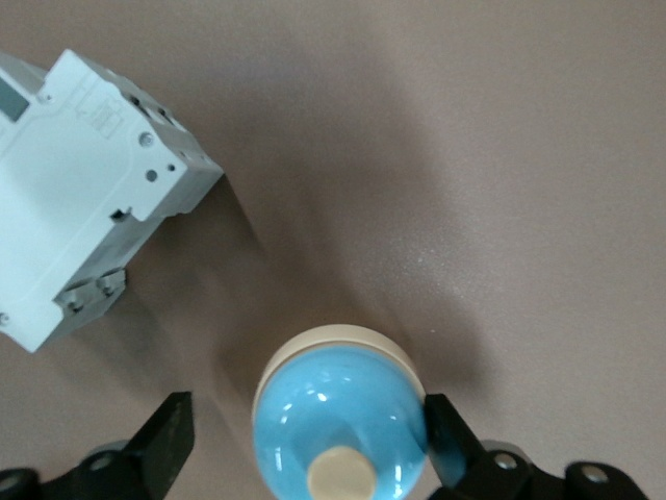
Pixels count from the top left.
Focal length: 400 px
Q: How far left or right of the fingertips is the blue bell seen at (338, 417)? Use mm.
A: 11 mm to the right
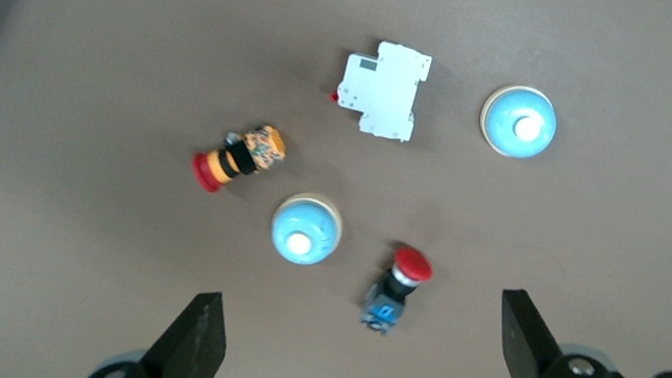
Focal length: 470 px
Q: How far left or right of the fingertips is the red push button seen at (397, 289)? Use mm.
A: 17 mm to the right
